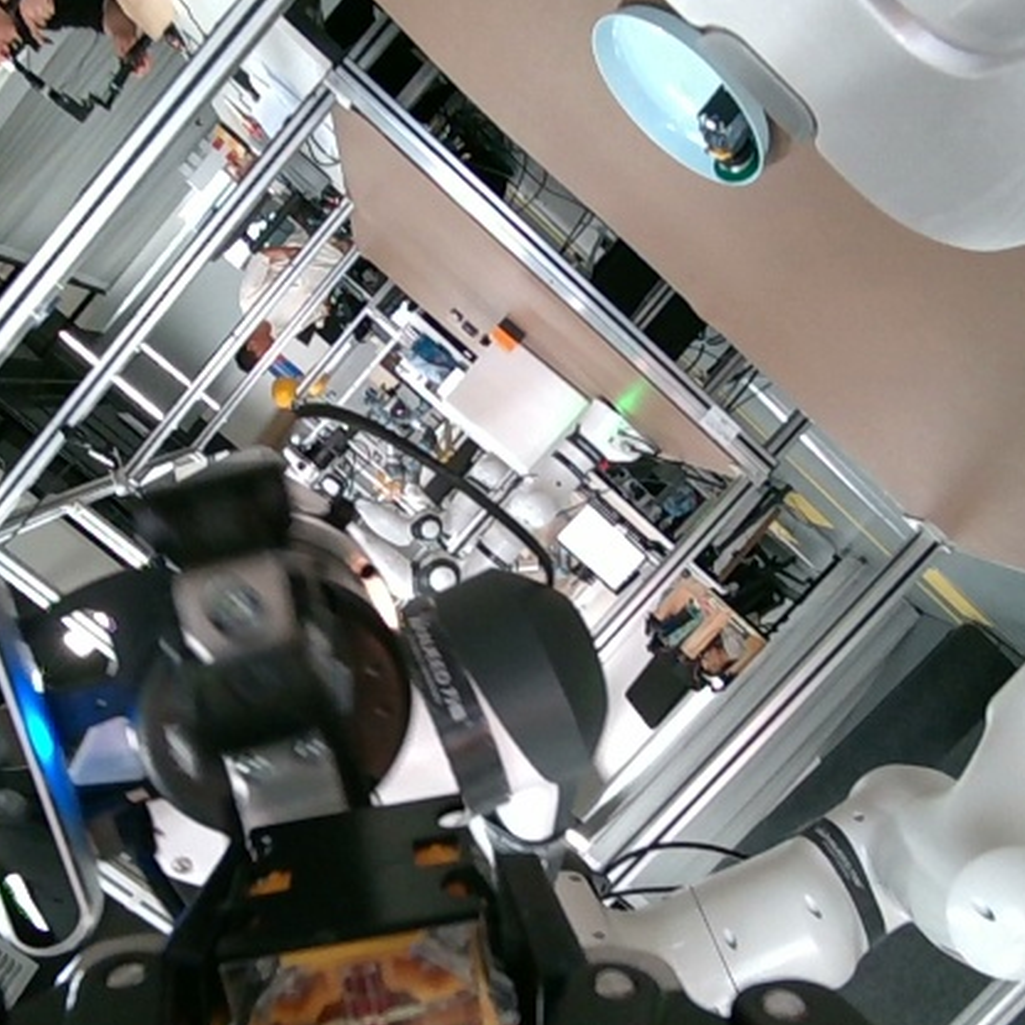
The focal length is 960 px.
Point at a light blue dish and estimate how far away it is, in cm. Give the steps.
Location: (660, 77)
Endpoints: (612, 12), (752, 181)
Size in the image = √((752 − 612)² + (181 − 12)²) = 219 px
Real size ≈ 17.5 cm
Depth = focal length × real size / size in the image = 960 × 17.5 / 219 = 76.7 cm
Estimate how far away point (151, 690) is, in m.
0.21
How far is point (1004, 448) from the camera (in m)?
0.94
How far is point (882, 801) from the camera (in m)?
0.76
